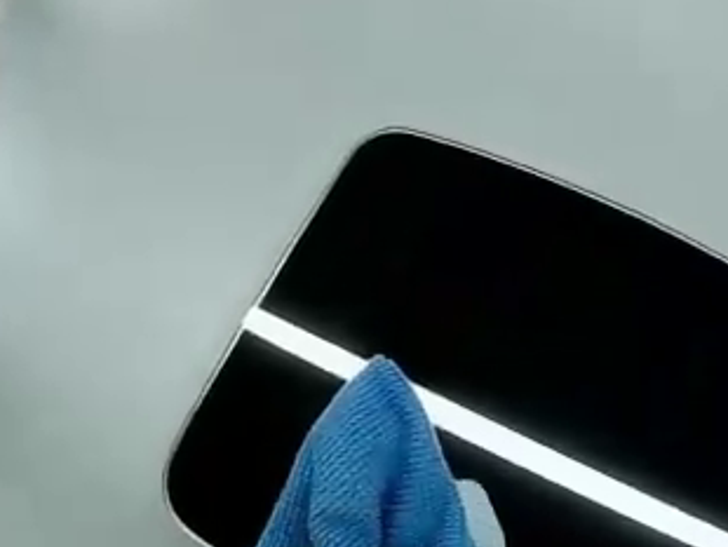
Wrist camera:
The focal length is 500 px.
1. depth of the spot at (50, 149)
Roughly 9.1 inches.
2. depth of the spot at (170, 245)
Roughly 7.2 inches.
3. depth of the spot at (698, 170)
Roughly 6.7 inches.
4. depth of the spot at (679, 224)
Roughly 6.3 inches.
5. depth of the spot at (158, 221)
Roughly 7.5 inches.
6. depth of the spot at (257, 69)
Roughly 8.9 inches.
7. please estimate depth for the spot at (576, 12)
8.9 inches, roughly.
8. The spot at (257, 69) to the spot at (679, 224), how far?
Best guess: 7.9 inches.
